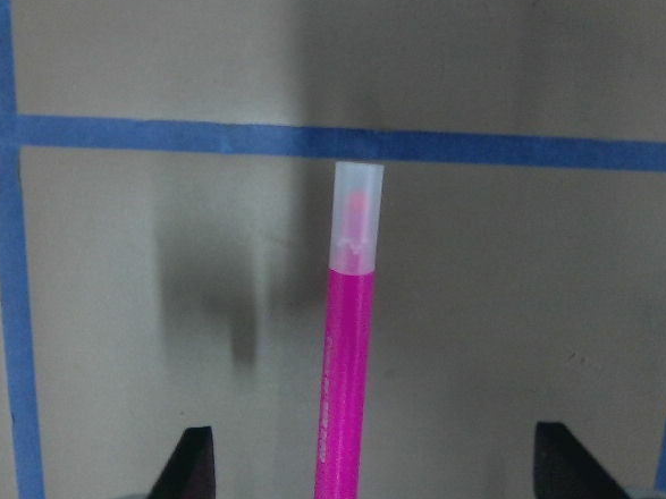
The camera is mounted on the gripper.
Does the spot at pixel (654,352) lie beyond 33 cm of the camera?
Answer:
Nope
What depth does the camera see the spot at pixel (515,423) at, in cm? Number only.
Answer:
19.5
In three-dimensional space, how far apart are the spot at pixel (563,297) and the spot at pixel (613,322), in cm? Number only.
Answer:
2.1
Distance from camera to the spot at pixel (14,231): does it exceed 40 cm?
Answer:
Nope
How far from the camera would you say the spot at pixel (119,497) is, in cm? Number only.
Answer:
19.6
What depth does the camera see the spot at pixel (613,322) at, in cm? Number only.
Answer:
18.9
